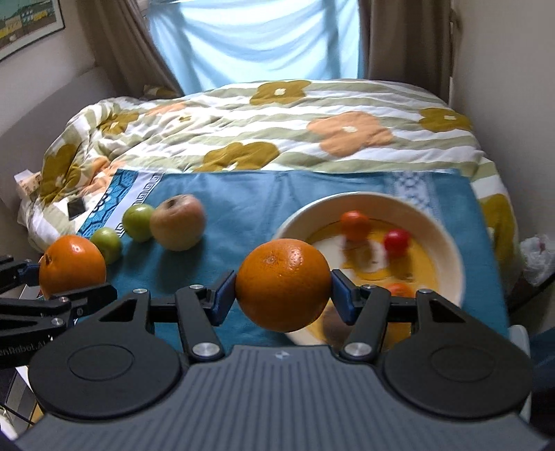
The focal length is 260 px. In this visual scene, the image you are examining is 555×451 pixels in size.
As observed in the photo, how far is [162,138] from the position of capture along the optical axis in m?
1.01

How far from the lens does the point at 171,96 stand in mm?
1529

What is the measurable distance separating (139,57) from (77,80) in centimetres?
46.3

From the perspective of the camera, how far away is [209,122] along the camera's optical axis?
3.414 ft

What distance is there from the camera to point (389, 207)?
295 millimetres

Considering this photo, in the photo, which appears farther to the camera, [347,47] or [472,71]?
[347,47]

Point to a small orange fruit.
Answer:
[355,226]

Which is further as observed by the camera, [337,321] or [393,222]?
[393,222]

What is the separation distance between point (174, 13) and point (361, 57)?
1.22 meters

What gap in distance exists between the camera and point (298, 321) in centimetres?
11.6

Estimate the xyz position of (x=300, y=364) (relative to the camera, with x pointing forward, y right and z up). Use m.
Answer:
(0.052, 0.005, -0.035)

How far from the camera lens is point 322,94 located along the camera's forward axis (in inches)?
40.96

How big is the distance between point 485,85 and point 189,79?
175.7cm

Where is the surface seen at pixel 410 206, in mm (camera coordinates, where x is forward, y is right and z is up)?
(279, 153, 7)

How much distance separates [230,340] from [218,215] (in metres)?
0.18

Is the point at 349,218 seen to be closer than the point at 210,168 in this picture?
Yes

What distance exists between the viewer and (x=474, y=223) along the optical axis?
273mm

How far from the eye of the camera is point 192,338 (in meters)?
0.06

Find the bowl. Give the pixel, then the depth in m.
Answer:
(447, 250), 0.235 m
